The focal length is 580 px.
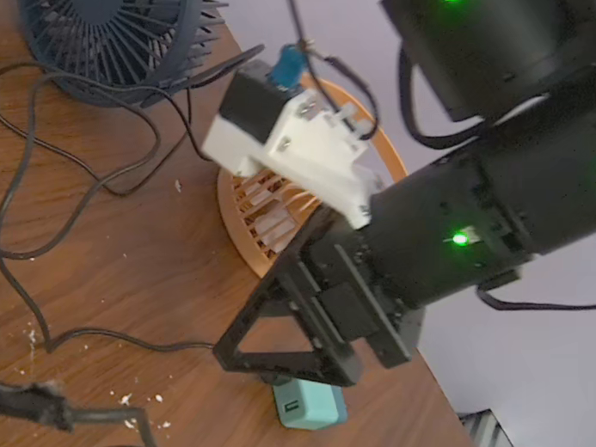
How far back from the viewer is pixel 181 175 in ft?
1.488

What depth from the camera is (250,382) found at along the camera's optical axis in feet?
1.325

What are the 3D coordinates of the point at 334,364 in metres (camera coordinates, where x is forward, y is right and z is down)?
(0.300, 0.014, 0.066)

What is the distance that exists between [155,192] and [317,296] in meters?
0.175

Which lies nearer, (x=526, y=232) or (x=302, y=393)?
(x=526, y=232)

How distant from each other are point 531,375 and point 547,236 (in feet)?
1.461

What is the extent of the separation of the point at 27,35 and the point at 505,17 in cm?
28.6

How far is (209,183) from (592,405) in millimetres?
447

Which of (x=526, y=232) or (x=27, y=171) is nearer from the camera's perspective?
(x=526, y=232)

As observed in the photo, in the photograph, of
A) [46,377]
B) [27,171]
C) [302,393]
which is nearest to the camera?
[46,377]

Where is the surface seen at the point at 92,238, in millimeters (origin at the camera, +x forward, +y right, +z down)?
(345, -129, 10)

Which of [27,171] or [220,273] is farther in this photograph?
[220,273]

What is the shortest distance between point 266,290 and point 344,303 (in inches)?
1.50

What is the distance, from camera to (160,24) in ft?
1.121

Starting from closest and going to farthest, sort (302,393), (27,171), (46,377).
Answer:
(46,377) → (27,171) → (302,393)

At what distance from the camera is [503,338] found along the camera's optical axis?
0.676 m

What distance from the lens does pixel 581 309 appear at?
649 millimetres

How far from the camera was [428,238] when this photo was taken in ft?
0.948

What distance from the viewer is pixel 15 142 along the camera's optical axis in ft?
1.079

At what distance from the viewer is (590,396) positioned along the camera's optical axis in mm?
668

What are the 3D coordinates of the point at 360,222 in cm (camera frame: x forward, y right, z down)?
(30.4, 2.6, 0.1)

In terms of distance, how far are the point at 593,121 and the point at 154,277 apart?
24.2 centimetres

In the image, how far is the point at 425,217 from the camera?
289 millimetres
